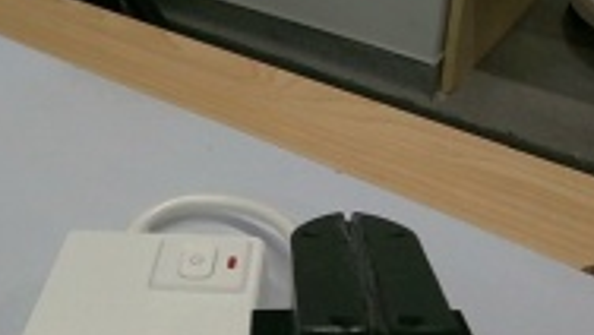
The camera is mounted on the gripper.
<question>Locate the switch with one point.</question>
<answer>(203, 267)</answer>
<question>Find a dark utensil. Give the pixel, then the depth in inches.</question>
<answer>Dark utensil not visible.</answer>
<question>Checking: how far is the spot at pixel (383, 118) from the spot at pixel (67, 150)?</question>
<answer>7.5 inches.</answer>
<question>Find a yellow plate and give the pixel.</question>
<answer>Yellow plate not visible.</answer>
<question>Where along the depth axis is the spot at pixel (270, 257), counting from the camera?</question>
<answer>12.3 inches.</answer>
